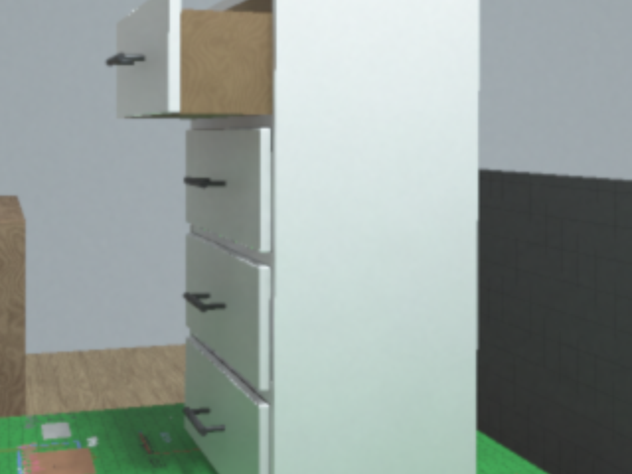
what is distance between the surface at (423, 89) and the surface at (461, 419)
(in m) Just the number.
0.40
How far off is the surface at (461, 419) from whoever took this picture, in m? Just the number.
1.25
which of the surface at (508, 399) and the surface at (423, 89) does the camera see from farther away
surface at (508, 399)
